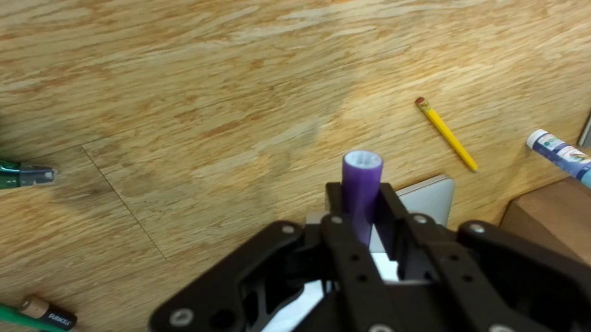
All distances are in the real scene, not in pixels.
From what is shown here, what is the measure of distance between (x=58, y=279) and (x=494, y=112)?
0.419m

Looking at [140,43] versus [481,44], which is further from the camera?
[481,44]

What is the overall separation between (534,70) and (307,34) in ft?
0.745

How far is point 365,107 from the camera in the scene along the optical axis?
0.275 m

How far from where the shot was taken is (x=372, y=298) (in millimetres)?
79

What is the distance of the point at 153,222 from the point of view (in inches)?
10.92

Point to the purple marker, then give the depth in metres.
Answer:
(362, 180), 0.155 metres

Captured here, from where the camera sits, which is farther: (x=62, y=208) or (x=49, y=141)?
(x=62, y=208)

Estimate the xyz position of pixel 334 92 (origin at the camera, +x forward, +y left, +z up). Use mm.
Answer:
(257, -27, 58)

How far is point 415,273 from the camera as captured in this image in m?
0.111

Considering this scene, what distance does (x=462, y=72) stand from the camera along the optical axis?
28.4 centimetres

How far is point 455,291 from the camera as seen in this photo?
82 millimetres

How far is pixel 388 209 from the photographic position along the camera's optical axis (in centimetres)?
14.2

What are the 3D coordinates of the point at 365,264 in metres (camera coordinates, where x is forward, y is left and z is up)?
(0.094, -0.019, -0.027)

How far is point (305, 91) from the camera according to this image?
24.8cm

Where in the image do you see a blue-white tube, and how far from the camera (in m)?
(558, 152), 0.345 m

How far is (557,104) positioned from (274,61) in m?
0.308

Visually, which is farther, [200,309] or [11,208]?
[11,208]

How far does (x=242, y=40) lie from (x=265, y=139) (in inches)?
3.06
